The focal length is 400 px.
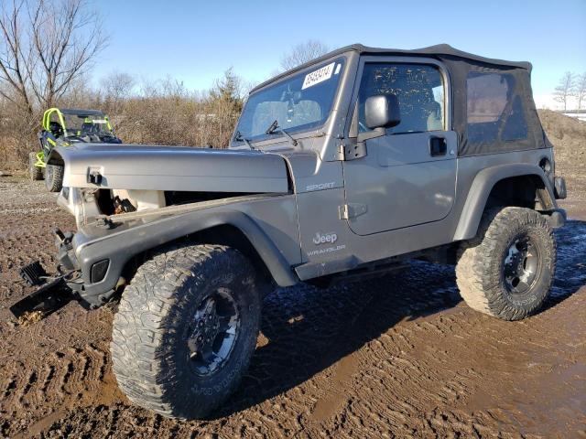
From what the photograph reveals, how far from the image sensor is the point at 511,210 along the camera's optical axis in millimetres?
3475

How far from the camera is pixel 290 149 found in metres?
2.77

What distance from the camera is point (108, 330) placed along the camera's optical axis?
3.23m

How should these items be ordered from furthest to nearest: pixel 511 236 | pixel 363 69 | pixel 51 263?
pixel 51 263 > pixel 511 236 > pixel 363 69

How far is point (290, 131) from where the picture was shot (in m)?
2.94

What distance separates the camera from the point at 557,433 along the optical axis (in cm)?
210

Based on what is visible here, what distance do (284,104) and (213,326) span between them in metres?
1.85

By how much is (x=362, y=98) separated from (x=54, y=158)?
6.69ft

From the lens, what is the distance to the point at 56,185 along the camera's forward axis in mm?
7734

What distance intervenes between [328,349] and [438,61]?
7.83 feet

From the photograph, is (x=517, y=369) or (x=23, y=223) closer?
(x=517, y=369)

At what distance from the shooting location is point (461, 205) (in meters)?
3.21

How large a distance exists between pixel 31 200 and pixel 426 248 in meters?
9.07

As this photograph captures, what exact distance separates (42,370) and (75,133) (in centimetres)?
985

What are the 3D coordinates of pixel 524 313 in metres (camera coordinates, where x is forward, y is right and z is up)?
(3.45, 1.97, -0.80)

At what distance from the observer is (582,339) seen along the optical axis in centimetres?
309

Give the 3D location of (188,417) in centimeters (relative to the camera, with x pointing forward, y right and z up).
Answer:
(212, -55, -104)

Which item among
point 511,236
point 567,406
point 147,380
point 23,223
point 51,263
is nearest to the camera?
point 147,380

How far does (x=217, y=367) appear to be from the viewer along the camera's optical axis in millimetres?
2283

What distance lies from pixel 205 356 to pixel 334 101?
1787mm

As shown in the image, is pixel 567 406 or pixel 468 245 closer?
pixel 567 406

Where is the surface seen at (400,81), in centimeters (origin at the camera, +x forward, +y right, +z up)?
(303, 81, 103)
